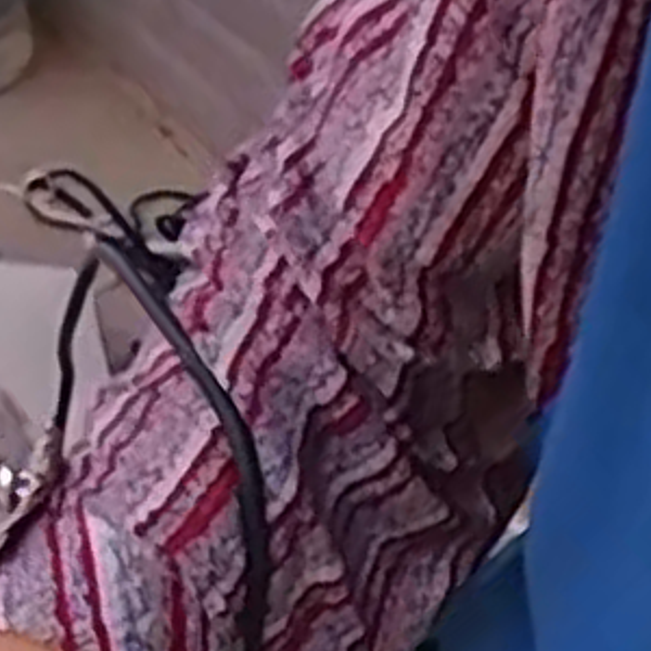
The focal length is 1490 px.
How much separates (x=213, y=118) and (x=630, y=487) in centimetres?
101.9

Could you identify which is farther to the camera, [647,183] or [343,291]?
[343,291]

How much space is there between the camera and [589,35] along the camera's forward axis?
10.44 inches

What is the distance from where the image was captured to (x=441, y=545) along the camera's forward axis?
37.3cm

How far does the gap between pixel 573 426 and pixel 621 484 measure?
0.066 feet

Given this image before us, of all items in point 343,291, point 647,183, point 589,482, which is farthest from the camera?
point 343,291

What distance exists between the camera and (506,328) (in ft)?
1.123

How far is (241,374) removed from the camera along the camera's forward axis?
0.323 metres

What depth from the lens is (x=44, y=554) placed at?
30.6cm

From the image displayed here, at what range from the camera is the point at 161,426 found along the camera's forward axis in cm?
32.3

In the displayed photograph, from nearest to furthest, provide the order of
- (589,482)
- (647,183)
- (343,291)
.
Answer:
(647,183) < (589,482) < (343,291)

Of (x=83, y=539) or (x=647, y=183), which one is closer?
(x=647, y=183)

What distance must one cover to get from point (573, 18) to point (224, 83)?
0.996 meters

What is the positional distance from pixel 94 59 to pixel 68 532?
1.207m

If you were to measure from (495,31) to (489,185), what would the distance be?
0.032m

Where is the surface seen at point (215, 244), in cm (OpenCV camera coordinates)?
(-2.6, -1.9, 34.7)

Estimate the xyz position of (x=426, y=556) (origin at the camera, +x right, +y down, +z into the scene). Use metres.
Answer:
(0.025, 0.057, 0.371)

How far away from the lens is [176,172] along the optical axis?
1.418 m

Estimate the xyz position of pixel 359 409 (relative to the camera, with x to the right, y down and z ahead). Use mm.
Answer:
(7, 19, 336)

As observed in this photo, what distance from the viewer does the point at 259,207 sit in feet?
1.123

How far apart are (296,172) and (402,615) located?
0.370 ft

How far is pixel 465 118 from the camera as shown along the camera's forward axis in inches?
11.54

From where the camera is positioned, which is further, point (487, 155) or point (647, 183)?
point (487, 155)
